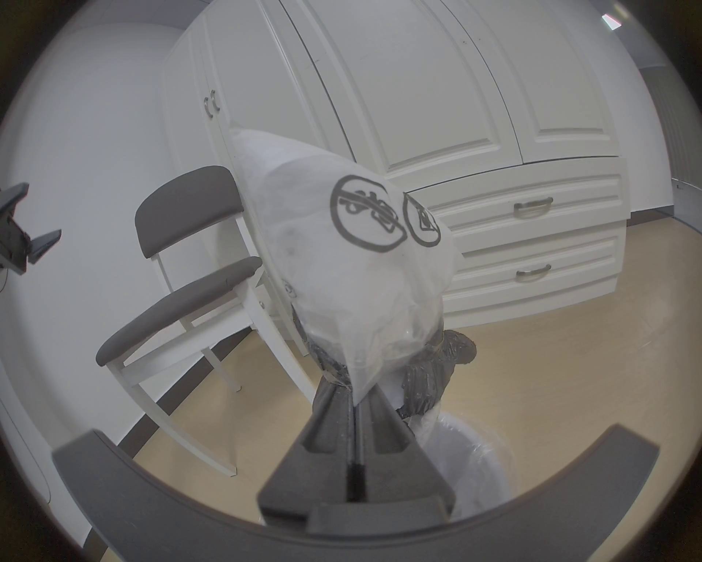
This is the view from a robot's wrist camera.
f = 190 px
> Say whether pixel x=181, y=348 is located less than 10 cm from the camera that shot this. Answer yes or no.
no
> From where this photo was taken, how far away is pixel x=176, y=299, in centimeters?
around 22.3 cm
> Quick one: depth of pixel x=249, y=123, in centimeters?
around 44.8 cm
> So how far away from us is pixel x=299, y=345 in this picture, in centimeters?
around 73.3 cm
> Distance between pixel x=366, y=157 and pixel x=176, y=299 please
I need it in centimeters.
around 49.3 cm
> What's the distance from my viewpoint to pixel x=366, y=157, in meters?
around 0.422 m
